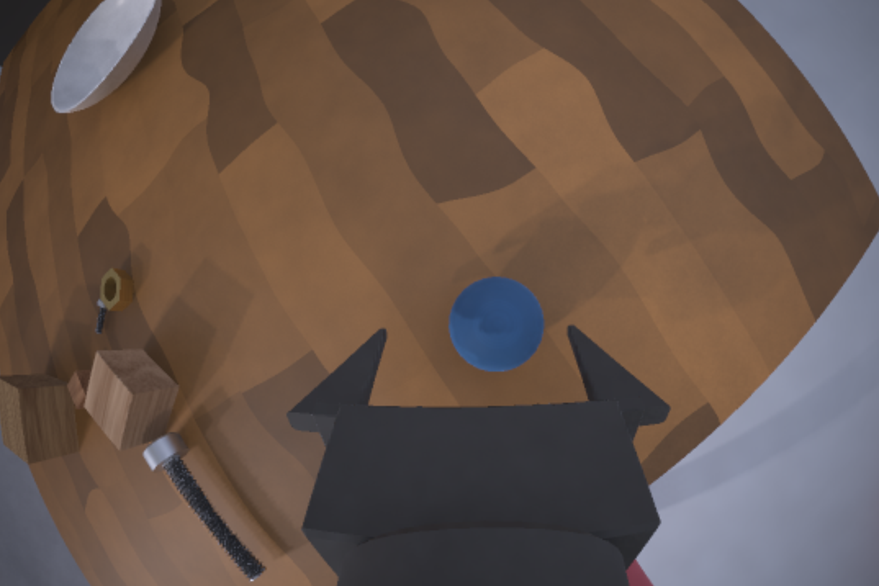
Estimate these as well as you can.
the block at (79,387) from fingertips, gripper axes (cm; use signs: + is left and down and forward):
(28.6, 5.1, -1.7)
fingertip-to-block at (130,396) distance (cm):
19.8
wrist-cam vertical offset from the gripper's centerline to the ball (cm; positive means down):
-1.0
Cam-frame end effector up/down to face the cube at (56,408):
down
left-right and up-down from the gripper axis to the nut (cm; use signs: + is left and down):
(24.0, -0.2)
